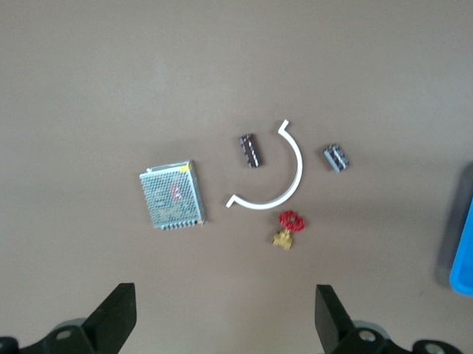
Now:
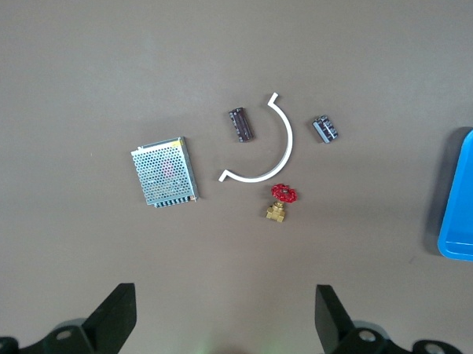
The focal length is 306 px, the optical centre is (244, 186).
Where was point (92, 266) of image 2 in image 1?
[98, 283]
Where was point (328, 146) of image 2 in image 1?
[339, 175]
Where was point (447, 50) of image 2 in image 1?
[465, 81]
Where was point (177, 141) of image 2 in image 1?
[186, 166]
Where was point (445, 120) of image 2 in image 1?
[460, 152]
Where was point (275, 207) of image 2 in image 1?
[282, 234]
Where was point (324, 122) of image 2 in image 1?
[336, 151]
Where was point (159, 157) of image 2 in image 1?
[168, 180]
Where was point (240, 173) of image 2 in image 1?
[248, 198]
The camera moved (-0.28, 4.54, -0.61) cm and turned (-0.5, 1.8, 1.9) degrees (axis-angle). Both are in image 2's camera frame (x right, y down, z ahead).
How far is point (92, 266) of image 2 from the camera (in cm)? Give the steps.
In image 1: (98, 283)
Lens distortion: small
Corrected for the turn = (98, 283) rotated by (0.5, -1.8, -1.9) degrees = (90, 287)
Shift in y = 287 - 266 = 21 px
Pixels from centre = 287 - 186 = 101 px
Depth = (focal length · move down - pixels from centre · move ahead) / shift = (306 · 4.54 - 101 · (-0.61)) / 21 = (1389.24 - (-61.61)) / 21 = 1450.85 / 21 = 69.1 cm
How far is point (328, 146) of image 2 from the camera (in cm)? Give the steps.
In image 1: (339, 175)
Lens distortion: small
Corrected for the turn = (339, 175) rotated by (0.5, -1.8, -1.9) degrees = (328, 169)
Shift in y = 169 - 146 = 23 px
Pixels from centre = 169 - 186 = -17 px
Depth = (focal length · move down - pixels from centre · move ahead) / shift = (306 · 4.54 - (-17) · (-0.61)) / 23 = (1389.24 - 10.37) / 23 = 1378.87 / 23 = 60.0 cm
